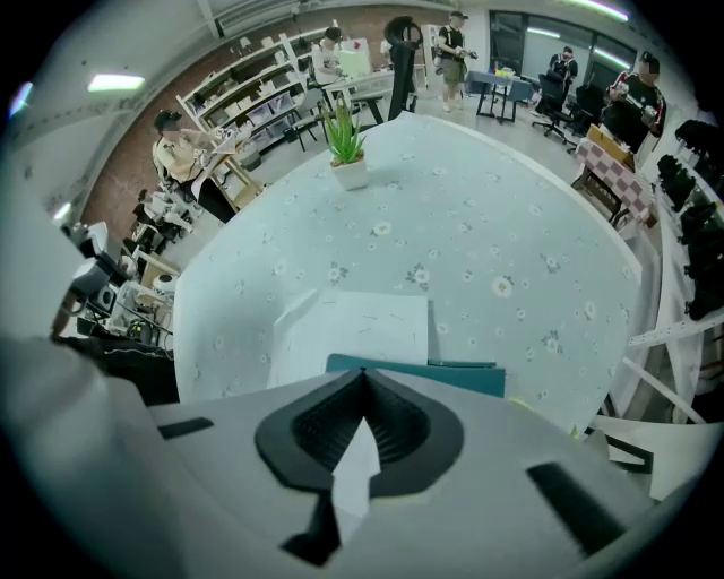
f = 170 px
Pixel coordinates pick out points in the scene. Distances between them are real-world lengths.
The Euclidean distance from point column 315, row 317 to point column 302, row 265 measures 73 mm.
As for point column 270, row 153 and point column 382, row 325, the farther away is point column 270, row 153.
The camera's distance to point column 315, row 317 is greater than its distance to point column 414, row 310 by 25 mm.
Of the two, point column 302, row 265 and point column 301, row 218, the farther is point column 301, row 218.
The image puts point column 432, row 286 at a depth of 162 mm.
